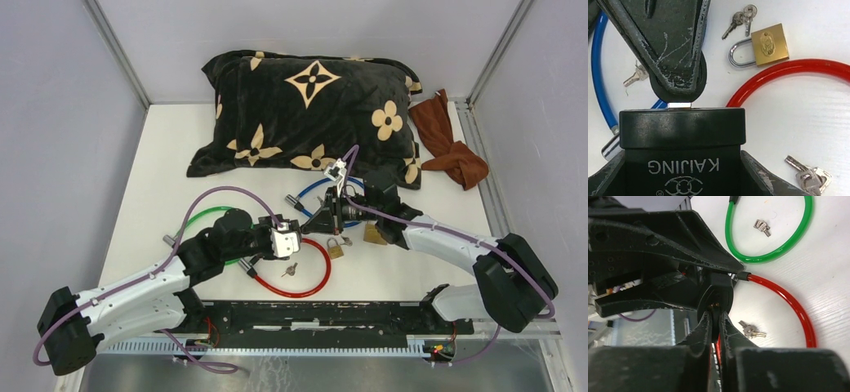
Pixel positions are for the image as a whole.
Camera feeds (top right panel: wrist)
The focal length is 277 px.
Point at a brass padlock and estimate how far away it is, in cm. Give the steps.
Position in the image: (769, 44)
Edge pixels: (728, 55), (785, 41)
Size in the image = √((785 − 728)² + (55 − 41)²) = 59 px
Real size ≈ 5.8 cm
Depth = focal length × real size / size in the image = 277 × 5.8 / 59 = 27.2 cm
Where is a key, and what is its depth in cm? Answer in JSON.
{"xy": [679, 104], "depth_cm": 12.7}
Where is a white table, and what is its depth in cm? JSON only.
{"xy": [830, 6], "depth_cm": 25.9}
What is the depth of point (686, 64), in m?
0.119
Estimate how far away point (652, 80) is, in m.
0.122
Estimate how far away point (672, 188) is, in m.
0.118
